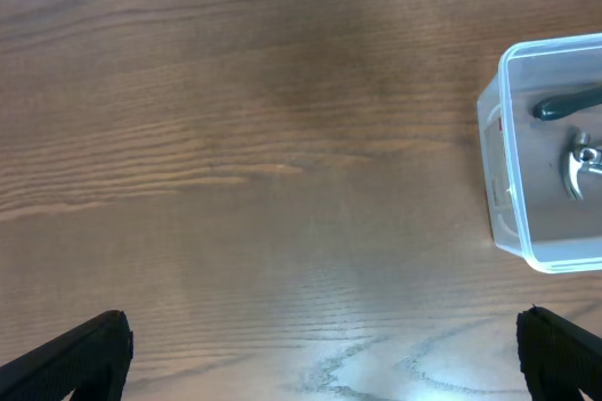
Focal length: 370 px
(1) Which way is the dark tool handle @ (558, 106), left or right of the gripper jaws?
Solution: Right.
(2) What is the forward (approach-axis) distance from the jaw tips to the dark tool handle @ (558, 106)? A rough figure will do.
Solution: 30 cm.
